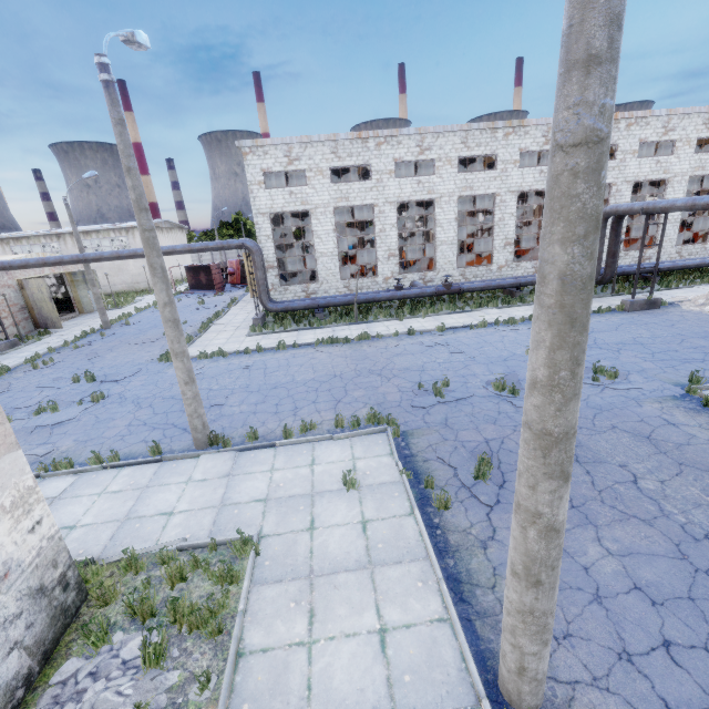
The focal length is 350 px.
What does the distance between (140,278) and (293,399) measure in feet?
140

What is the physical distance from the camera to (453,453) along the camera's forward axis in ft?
28.0

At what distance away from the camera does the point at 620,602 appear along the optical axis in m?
5.08

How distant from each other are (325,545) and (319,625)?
1378mm

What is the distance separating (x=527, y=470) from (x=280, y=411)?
9288 millimetres

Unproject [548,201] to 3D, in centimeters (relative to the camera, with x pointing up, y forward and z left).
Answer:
(106, 246, -135)

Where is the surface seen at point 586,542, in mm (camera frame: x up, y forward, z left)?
(-3197, 6035, -3951)

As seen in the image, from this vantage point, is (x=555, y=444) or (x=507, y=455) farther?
(x=507, y=455)

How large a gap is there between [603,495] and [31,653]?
31.4 ft

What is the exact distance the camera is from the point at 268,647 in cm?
492

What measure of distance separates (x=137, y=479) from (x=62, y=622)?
3712mm

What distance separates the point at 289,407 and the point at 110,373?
33.5ft

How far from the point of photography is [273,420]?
10984 mm

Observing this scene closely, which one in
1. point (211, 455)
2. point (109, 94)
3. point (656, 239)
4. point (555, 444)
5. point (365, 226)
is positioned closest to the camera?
point (555, 444)

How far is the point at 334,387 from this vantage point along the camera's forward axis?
1292 centimetres

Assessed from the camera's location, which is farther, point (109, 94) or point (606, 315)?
point (606, 315)

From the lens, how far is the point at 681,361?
12398 millimetres

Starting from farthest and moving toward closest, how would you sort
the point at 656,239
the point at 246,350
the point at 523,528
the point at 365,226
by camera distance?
the point at 365,226 → the point at 656,239 → the point at 246,350 → the point at 523,528

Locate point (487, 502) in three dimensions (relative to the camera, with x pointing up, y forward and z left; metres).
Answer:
(-2.92, 6.99, -2.63)

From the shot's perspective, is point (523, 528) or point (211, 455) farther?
point (211, 455)

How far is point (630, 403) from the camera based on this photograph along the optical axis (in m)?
10.1

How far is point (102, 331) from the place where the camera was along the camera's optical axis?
83.3 feet

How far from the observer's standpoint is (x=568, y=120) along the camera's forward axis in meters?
2.23
